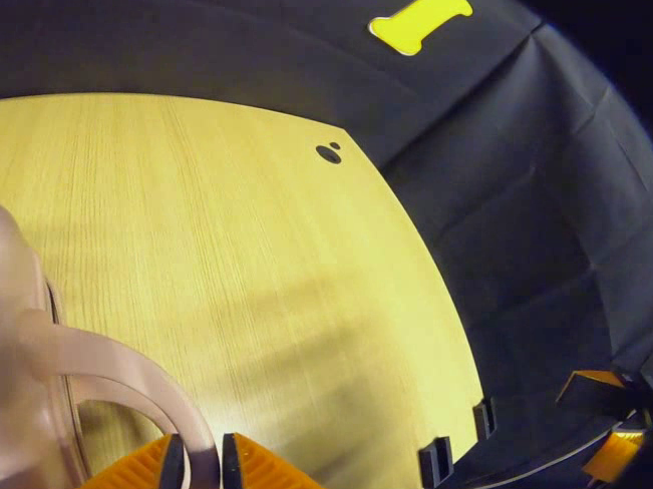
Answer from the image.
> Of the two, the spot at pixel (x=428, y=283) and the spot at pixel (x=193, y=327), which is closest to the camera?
That would be the spot at pixel (x=193, y=327).
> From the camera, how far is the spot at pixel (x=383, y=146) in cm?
It's 91.5 centimeters away.
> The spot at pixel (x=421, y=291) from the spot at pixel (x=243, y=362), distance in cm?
Roughly 36.2 centimeters in a straight line.
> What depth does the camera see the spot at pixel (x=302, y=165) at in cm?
55.8 centimeters from the camera.
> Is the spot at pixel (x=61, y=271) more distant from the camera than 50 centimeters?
No.
